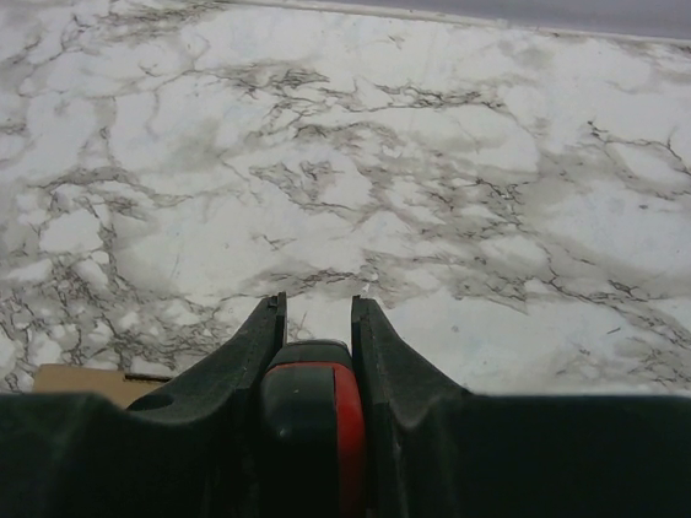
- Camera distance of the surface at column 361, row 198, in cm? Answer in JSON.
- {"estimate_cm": 35.8}
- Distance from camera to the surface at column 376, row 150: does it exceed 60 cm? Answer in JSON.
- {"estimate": false}
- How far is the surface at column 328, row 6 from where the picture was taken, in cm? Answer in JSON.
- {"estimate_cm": 42.5}
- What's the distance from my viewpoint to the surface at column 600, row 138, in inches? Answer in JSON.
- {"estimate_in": 13.5}
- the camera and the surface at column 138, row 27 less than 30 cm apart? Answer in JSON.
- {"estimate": false}
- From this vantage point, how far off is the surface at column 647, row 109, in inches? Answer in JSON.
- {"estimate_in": 13.5}
